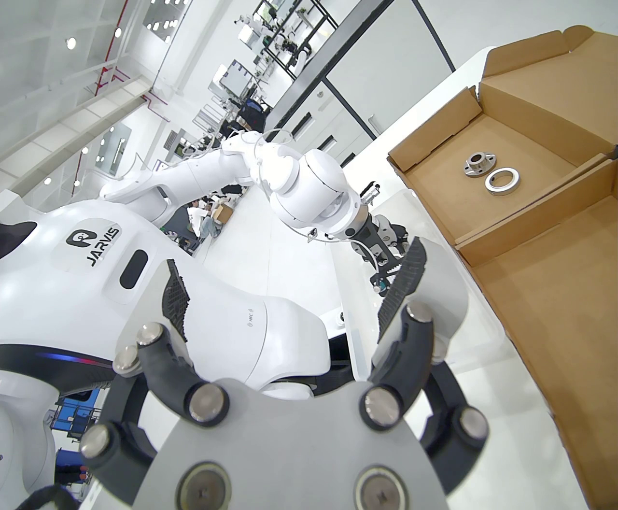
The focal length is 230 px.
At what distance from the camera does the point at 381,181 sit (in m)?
0.643

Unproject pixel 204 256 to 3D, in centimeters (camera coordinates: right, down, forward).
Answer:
(-180.0, 18.1, 458.1)

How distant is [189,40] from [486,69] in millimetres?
5968

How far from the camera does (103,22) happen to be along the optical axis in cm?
385.2

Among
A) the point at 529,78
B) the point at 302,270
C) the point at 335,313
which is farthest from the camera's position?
the point at 302,270

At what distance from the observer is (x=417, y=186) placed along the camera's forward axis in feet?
1.732

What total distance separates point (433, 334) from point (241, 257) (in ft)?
10.910

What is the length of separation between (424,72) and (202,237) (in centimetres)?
405.0

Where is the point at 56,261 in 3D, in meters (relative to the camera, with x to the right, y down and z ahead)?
(-0.301, 0.018, 0.282)

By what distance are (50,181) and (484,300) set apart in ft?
22.287

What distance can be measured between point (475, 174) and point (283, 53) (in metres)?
3.858

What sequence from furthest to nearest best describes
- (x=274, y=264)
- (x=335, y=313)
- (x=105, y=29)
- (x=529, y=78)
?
(x=105, y=29) → (x=274, y=264) → (x=335, y=313) → (x=529, y=78)

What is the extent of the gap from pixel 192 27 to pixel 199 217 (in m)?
3.700

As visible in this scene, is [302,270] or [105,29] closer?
[302,270]

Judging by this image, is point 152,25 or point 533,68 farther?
point 152,25

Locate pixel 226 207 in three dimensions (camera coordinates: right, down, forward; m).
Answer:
(-1.273, -0.717, 4.232)

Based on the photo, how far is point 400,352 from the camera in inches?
2.79

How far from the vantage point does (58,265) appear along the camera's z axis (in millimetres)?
280

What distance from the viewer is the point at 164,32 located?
4444 millimetres

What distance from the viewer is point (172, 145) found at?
17.991ft

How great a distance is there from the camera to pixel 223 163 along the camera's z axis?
1.537ft

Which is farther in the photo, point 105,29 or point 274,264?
point 105,29

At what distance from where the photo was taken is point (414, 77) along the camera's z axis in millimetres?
828
